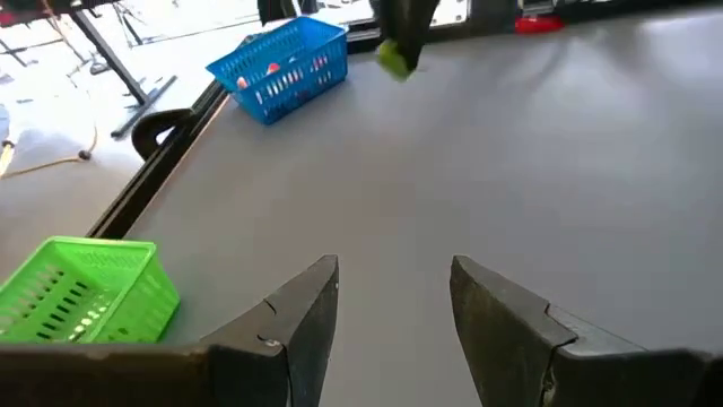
Question: If the gripper moves 70 cm in the direction it points, is it still short of the blue basket at x=307, y=74, or not? Answer yes or no.
Answer: no

Question: How far are the gripper fingertips from the green basket at x=88, y=294 (cm)?
Answer: From the fingertips, the distance to the green basket at x=88, y=294 comes to 31.5 cm.

Question: Does the ray from the fingers go within 5 cm of the blue basket at x=307, y=74? Answer yes or no.
Answer: no

